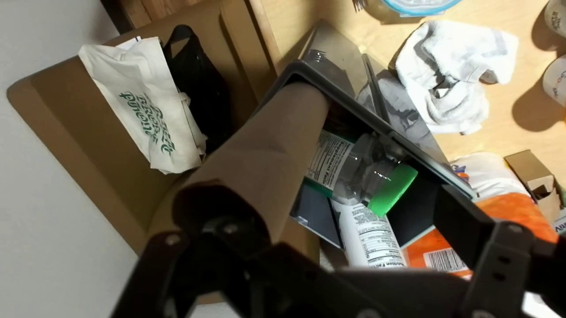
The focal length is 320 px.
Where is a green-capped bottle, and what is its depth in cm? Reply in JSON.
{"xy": [393, 189], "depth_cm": 30.8}
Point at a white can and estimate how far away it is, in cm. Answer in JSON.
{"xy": [371, 234], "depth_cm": 29.6}
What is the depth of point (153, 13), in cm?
135.3
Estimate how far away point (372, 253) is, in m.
0.281
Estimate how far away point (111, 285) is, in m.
1.035
